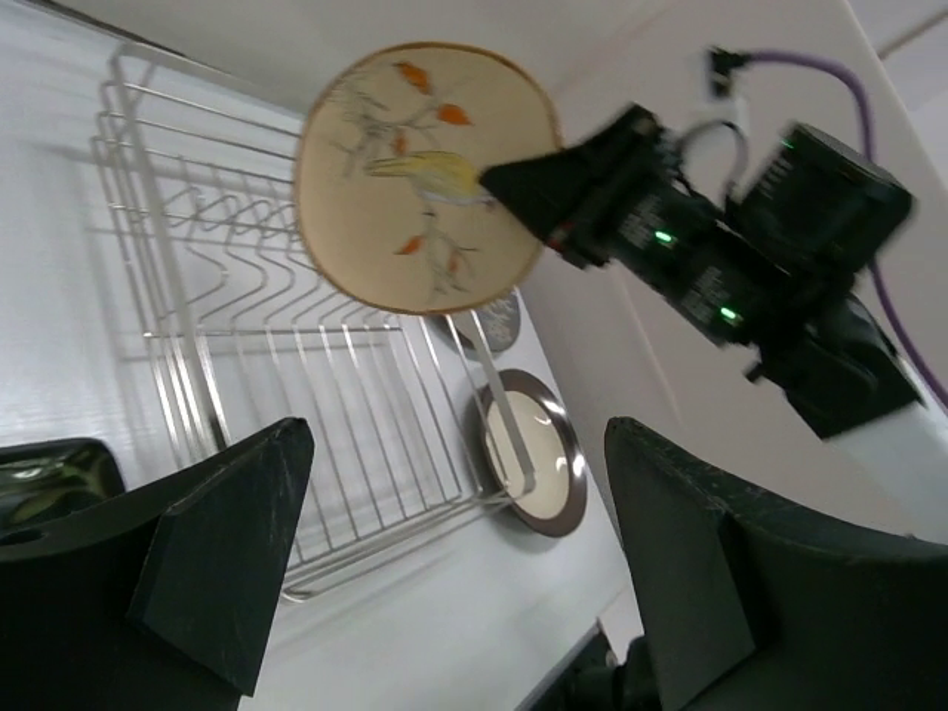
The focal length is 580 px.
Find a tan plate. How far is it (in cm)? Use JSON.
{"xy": [403, 228], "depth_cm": 41.6}
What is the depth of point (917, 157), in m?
0.669
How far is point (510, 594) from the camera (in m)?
0.647
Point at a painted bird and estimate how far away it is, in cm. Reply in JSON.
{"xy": [442, 177], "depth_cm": 41.3}
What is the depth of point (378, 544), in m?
0.536
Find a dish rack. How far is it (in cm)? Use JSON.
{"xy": [252, 341], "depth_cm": 51.3}
